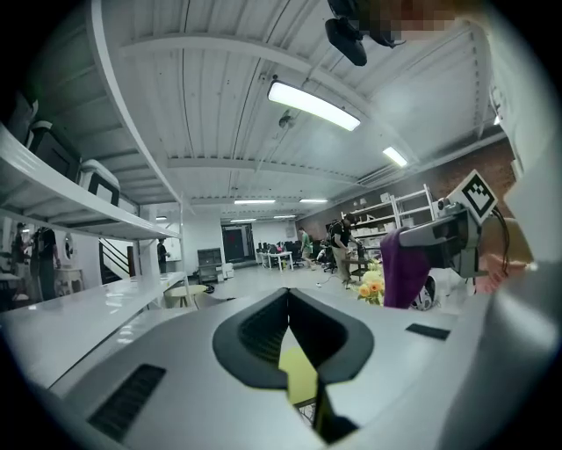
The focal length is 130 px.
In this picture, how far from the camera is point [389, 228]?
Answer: 10.6 ft
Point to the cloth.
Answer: [400, 268]
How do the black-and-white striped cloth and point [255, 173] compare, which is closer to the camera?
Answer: not in the image
